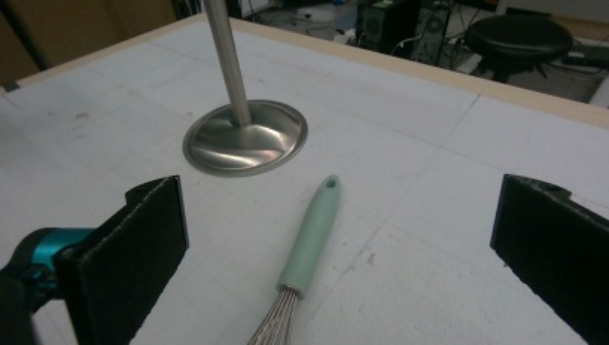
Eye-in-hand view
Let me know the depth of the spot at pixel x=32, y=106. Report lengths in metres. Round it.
around 0.48m

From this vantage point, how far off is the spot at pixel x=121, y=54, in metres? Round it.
around 0.60m

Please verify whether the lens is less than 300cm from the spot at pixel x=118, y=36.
yep

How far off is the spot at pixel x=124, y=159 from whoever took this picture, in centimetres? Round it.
around 37cm

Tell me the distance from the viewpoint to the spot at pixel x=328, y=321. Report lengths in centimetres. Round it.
around 22cm

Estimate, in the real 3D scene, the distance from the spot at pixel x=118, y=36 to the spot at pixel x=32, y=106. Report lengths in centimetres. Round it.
around 165cm

